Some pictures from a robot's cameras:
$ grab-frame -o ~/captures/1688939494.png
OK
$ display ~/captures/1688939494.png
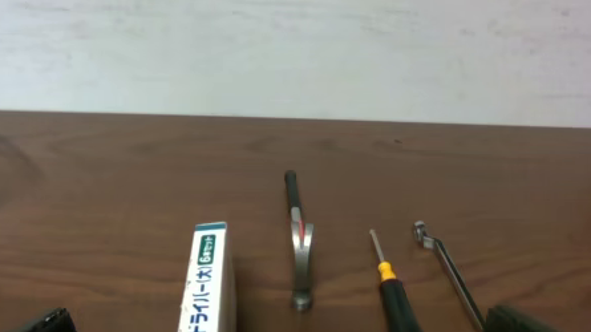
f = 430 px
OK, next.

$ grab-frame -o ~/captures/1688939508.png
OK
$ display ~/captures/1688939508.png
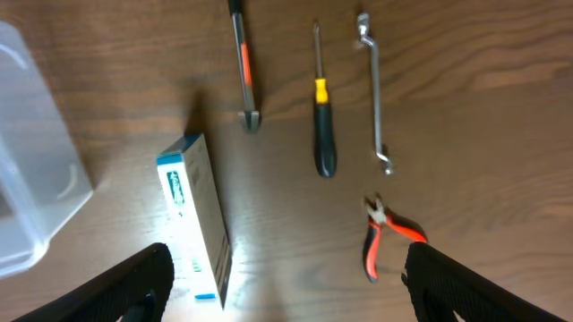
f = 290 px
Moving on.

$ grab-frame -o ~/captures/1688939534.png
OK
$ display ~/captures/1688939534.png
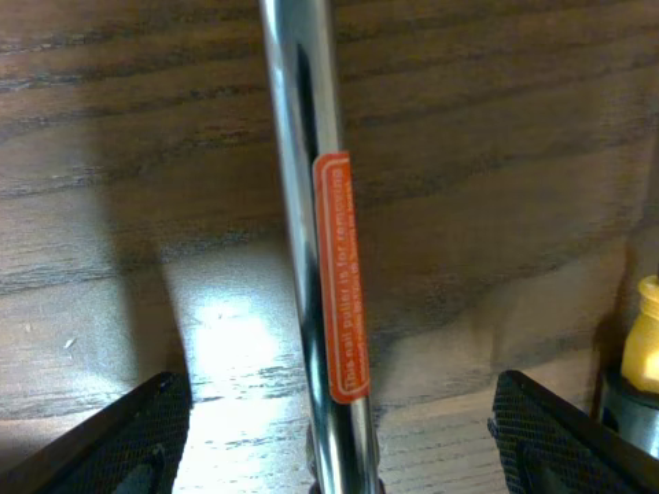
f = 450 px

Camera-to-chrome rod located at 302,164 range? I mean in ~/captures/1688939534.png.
Approximately 58 mm.

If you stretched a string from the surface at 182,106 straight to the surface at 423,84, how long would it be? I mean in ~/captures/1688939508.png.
About 245 mm, straight-line.

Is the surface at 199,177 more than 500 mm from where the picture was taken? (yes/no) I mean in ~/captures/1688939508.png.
no

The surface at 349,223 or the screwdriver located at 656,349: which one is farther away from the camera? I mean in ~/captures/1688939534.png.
The farther one is the screwdriver located at 656,349.

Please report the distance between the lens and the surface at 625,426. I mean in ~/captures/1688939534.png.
Roughly 97 mm from the viewpoint.

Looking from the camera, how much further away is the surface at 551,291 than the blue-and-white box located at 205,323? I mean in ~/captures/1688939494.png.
It's 159 mm farther away.

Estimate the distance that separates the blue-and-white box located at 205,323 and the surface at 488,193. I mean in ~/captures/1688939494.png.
That's roughly 385 mm.

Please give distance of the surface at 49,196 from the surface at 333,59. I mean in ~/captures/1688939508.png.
It's about 308 mm.

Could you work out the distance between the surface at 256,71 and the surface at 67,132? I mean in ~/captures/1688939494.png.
It comes to 259 mm.

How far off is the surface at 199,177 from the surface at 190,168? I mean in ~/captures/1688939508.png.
roughly 23 mm

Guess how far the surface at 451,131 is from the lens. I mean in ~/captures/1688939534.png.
Its depth is about 82 mm.

